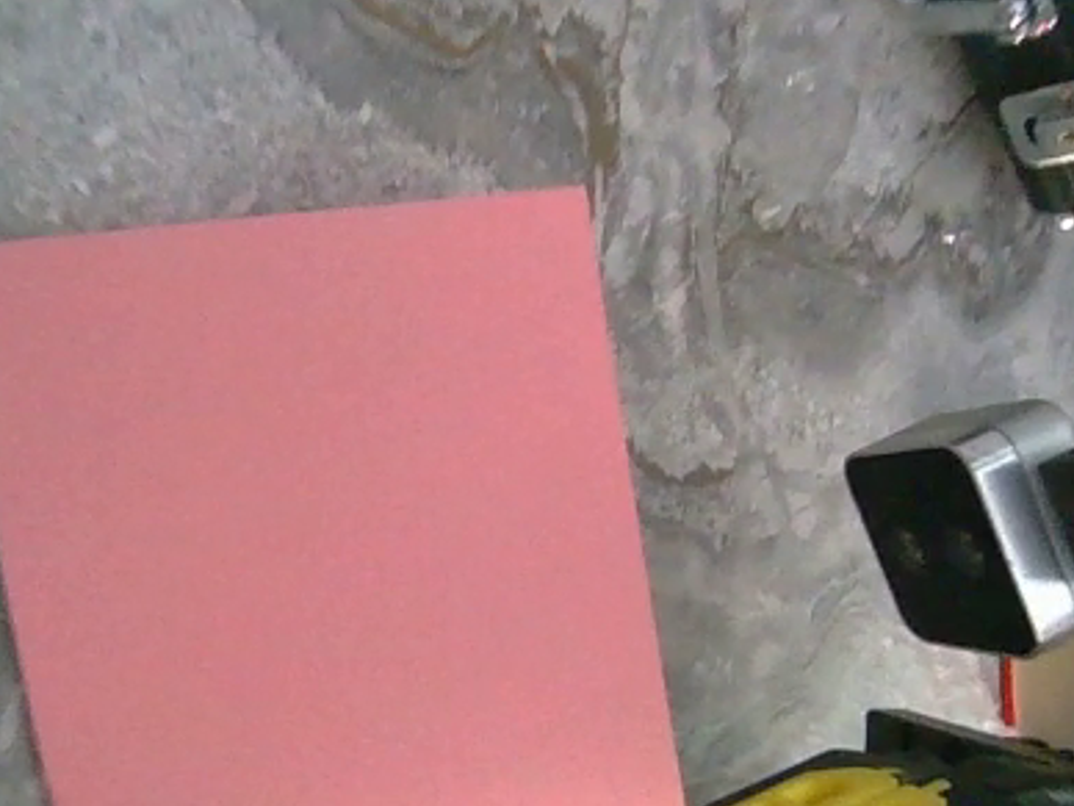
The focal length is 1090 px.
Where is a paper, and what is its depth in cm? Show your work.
Position in the image: (314, 508)
Edge pixels: (40, 747), (654, 644)
Size in the image = √((654 − 40)² + (747 − 644)²) = 623 px
True size ≈ 9.6 cm
Depth = focal length × true size ÷ size in the image = 1090 × 9.6 ÷ 623 = 16.8 cm
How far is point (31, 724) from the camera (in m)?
0.145
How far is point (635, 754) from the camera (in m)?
0.181
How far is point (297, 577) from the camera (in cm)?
15.7
